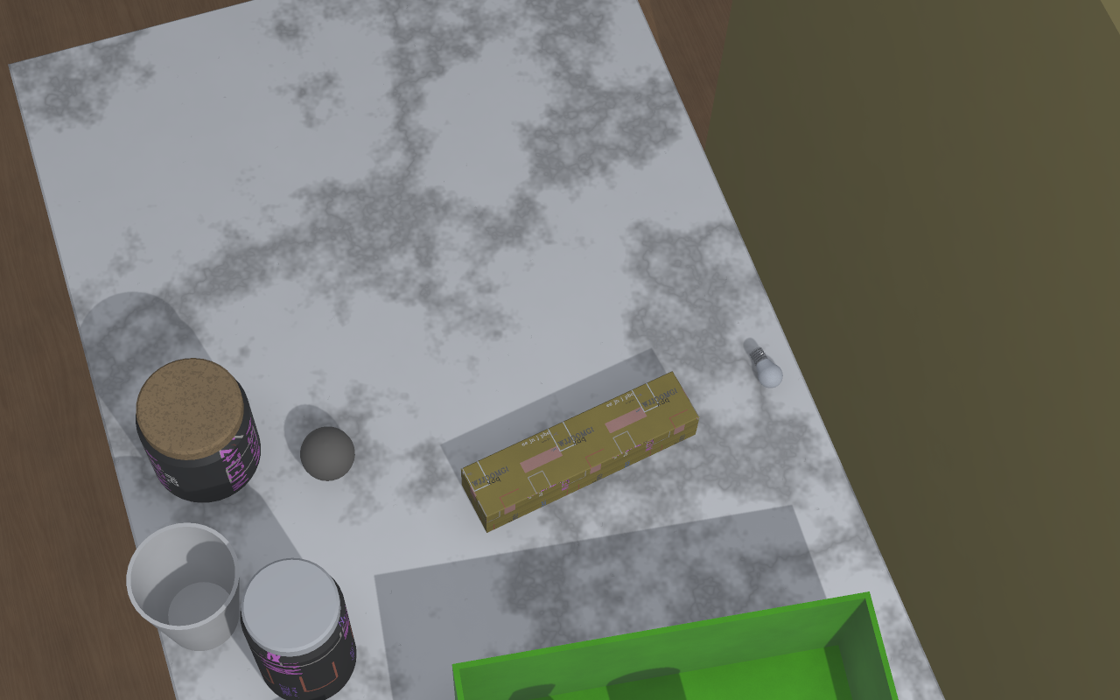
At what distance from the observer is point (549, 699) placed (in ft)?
4.607

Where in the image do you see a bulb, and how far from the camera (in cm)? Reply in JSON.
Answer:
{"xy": [766, 369], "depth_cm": 150.8}

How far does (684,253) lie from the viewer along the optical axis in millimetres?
1574

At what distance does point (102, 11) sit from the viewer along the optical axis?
241.8 centimetres

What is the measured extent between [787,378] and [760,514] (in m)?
0.122

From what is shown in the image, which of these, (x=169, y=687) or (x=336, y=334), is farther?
(x=169, y=687)

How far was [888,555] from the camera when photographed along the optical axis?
2.002m

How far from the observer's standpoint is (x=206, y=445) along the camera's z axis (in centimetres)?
138.0

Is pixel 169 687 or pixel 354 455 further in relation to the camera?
pixel 169 687

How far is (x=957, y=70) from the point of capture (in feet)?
4.809

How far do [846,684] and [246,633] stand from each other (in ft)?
1.490

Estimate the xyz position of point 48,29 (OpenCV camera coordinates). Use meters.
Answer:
(-0.659, -0.413, 2.404)

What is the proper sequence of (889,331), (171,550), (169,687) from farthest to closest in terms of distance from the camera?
(169,687), (889,331), (171,550)

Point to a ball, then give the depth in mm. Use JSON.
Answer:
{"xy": [327, 453], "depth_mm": 1443}

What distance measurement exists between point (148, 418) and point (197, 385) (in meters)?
0.044

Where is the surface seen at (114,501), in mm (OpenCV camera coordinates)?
(-509, 173, 2132)

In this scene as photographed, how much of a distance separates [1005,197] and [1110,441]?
0.673ft

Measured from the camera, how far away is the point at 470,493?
145.6 cm

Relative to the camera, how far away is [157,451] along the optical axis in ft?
4.575
